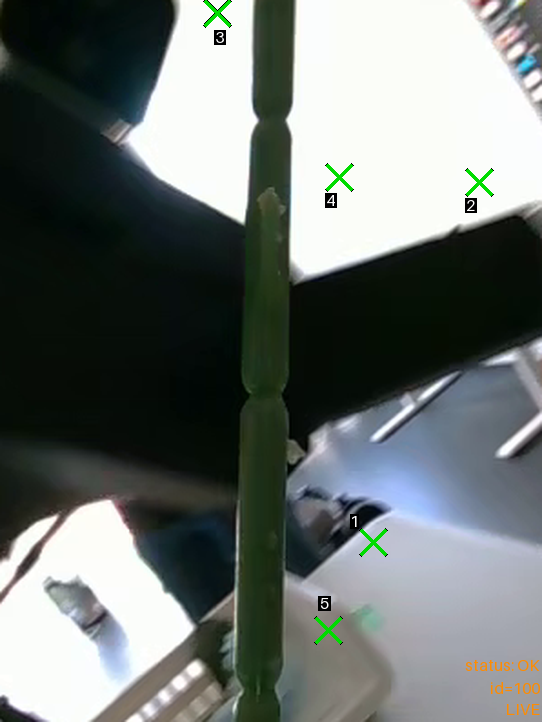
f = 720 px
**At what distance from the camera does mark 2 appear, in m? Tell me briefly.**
I'd say 2.83 m.

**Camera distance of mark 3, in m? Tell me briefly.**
Somewhere near 3.54 m.

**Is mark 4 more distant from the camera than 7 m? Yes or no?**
No.

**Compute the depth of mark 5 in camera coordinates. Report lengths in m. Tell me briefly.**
Mark 5 sits about 0.78 m away.

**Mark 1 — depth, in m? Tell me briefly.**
It's about 1.09 m away.

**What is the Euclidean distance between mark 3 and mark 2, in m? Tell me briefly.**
Around 1.61 m.

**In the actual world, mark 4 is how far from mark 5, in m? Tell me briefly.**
About 3.00 m.

